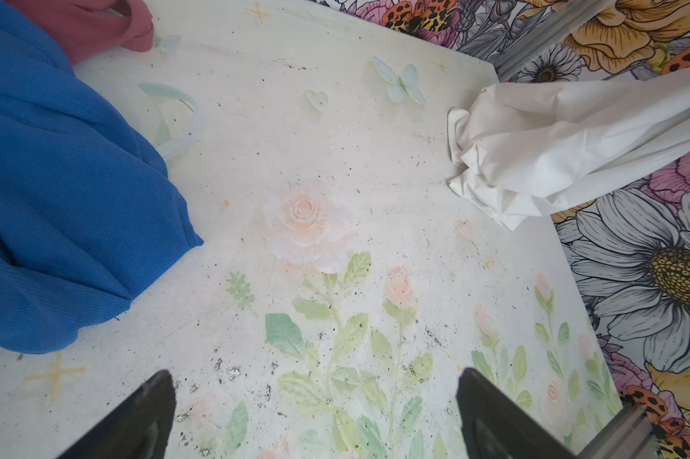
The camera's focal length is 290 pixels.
1. Can you tell how far the blue cloth at 53,216 is from the camera (inches)?
7.8in
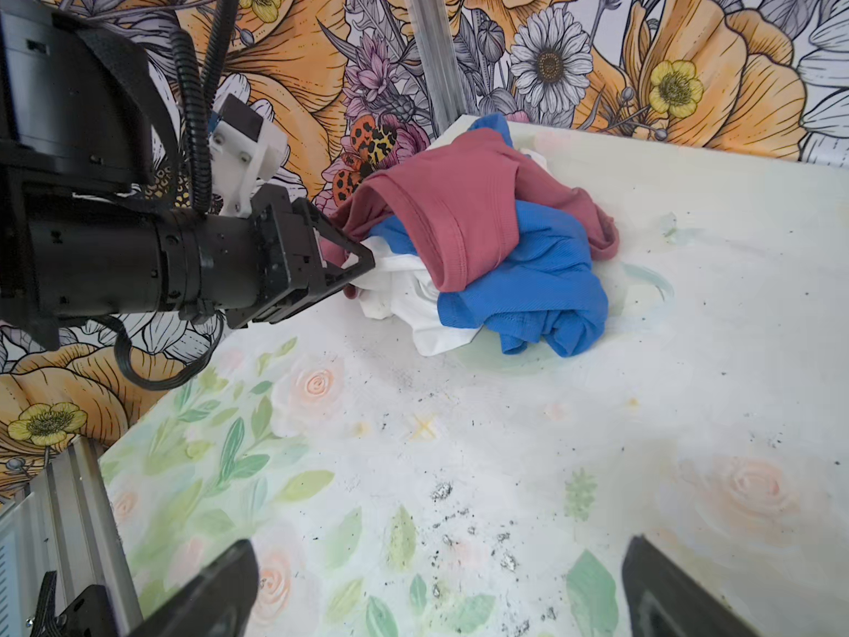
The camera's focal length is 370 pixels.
2. Can you tell how far the red cloth at 451,193 is from the camera (inches)?
12.6in
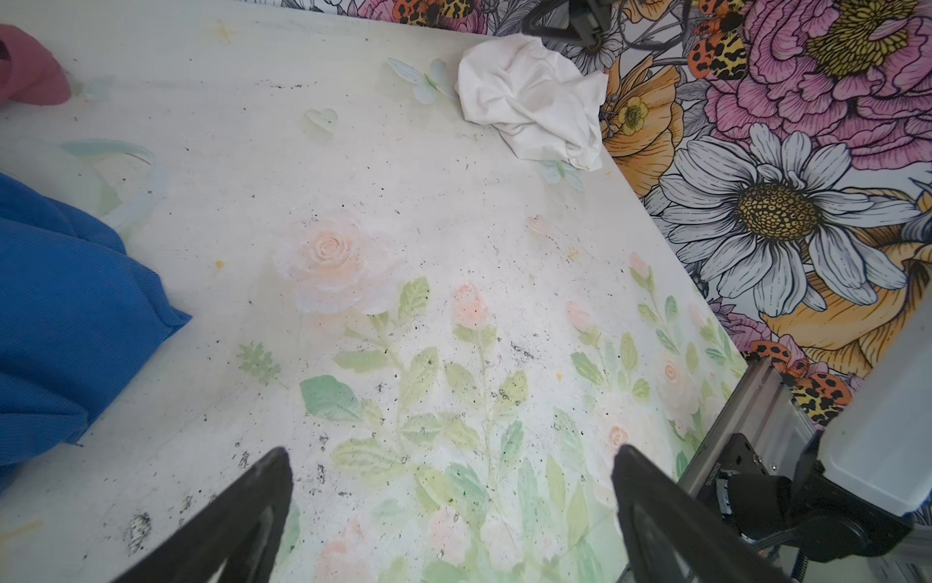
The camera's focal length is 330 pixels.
3. Can you tell how far the blue cloth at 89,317 is from the camera (inches)?
7.9in
